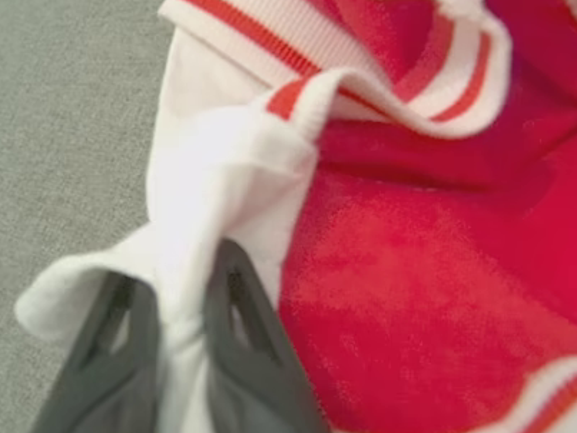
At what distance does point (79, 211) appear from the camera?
0.24 m

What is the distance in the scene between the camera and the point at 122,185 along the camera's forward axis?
0.24 m

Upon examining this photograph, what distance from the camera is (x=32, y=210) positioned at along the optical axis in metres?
0.26

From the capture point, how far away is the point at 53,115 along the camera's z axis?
0.933ft

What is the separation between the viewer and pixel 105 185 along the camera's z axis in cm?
24.3
